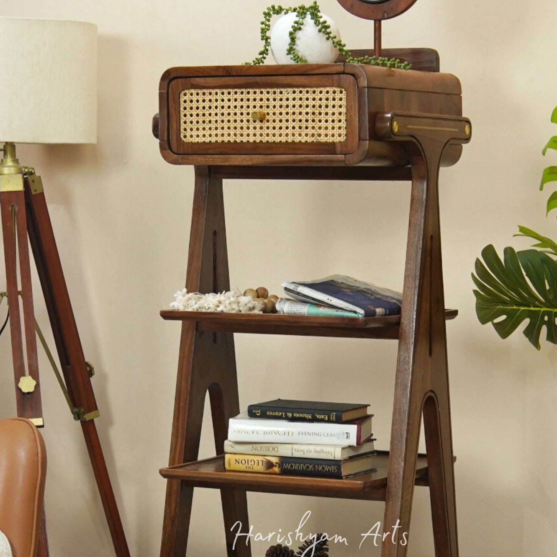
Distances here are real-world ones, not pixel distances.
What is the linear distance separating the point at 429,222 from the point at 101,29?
77.6 inches

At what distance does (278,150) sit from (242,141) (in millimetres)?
103

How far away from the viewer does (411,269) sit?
4.77 metres

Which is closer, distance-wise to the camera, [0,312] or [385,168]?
[385,168]

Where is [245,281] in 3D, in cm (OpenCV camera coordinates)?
(-9, 1, 631)

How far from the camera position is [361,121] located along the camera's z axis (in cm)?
451

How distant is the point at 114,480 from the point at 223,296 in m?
1.88

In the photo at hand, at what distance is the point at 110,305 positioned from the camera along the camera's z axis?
6653 mm

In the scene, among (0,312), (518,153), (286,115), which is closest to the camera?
(286,115)

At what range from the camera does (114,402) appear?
667 cm

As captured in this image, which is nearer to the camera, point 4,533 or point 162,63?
point 4,533

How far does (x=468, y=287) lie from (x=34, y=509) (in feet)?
5.25

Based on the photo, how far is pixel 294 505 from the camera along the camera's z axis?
6.26 meters

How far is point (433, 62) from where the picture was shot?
5.42 metres

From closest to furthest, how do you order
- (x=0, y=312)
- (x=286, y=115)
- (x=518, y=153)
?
(x=286, y=115) → (x=518, y=153) → (x=0, y=312)

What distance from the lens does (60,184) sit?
6743mm

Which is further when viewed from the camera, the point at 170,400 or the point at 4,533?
the point at 170,400

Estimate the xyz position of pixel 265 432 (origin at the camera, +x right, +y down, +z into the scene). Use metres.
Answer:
(-0.03, 0.32, 4.85)

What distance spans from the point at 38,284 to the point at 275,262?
959 mm

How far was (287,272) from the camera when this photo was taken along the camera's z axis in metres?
6.22

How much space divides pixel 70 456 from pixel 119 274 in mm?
596

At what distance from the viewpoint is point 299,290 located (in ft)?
15.9

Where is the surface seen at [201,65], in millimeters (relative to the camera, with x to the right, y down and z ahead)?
(-181, -497, 5410)
